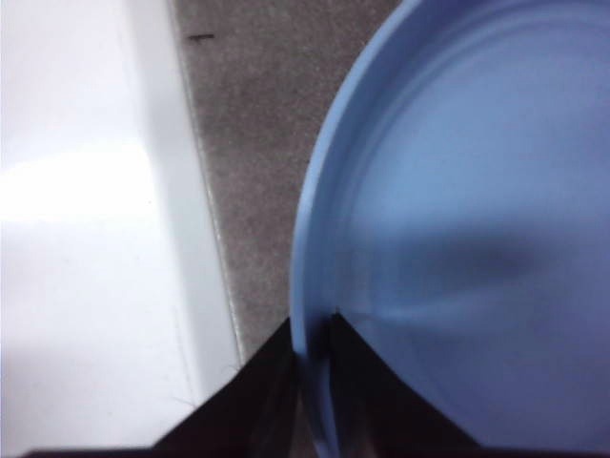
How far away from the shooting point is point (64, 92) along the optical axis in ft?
0.484

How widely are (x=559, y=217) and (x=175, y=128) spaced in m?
0.126

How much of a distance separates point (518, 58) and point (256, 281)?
0.107 metres

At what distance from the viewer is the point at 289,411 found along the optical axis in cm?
9.9

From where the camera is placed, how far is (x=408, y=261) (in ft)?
0.406

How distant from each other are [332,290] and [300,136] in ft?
0.194

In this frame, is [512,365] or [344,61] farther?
[344,61]

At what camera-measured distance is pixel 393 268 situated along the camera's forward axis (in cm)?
12.3

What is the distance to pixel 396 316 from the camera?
123 millimetres

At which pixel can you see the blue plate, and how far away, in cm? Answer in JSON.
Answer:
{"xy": [476, 190], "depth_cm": 12.5}

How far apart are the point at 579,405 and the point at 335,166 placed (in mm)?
104

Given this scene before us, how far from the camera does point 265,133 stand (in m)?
0.149

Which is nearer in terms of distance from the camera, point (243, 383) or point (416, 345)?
point (243, 383)

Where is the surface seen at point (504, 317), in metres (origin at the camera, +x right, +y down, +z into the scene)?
(0.057, 0.026, 0.127)

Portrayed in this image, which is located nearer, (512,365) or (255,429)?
(255,429)

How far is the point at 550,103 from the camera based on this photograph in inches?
4.93

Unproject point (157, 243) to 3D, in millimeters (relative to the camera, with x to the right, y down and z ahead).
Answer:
(-54, 6, 150)

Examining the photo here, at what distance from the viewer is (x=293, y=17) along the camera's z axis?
149mm
